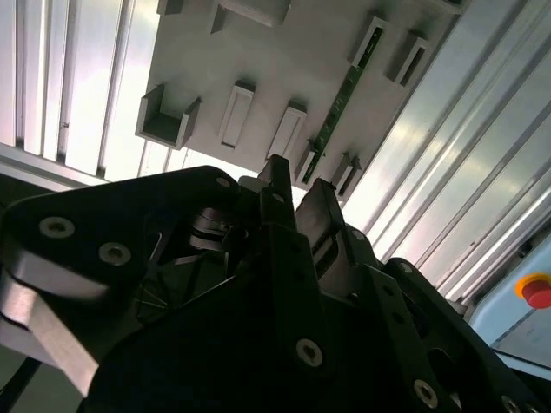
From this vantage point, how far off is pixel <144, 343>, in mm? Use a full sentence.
Seen from the camera, pixel <144, 343> lies at a depth of 61 mm.
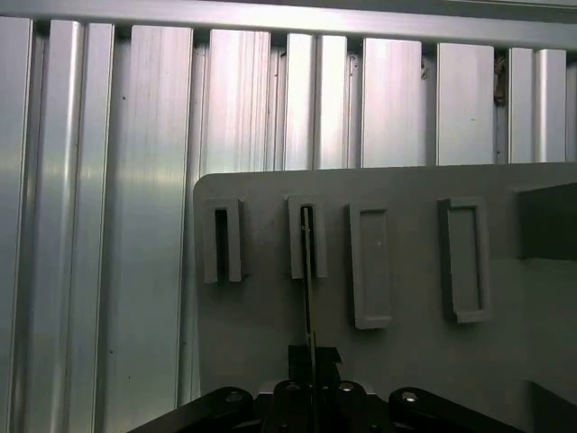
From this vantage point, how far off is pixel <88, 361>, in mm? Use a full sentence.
Seen from the camera, pixel <88, 361> lies at a depth of 173 mm.
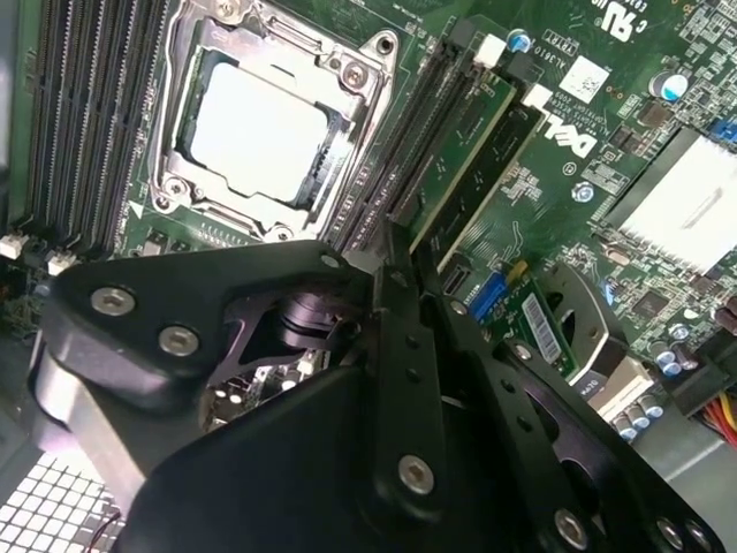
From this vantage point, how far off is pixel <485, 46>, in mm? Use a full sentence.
Seen from the camera, pixel <485, 46> lies at a depth of 138 mm.
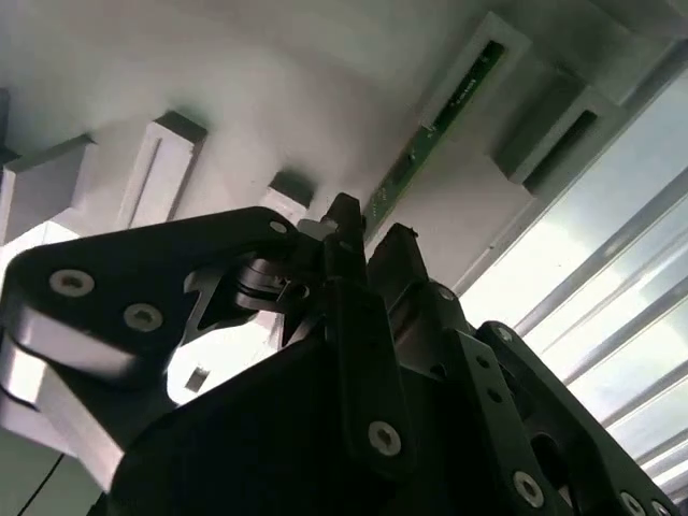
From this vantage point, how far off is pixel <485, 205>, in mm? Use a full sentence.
Seen from the camera, pixel <485, 205> lies at a depth of 166 mm.
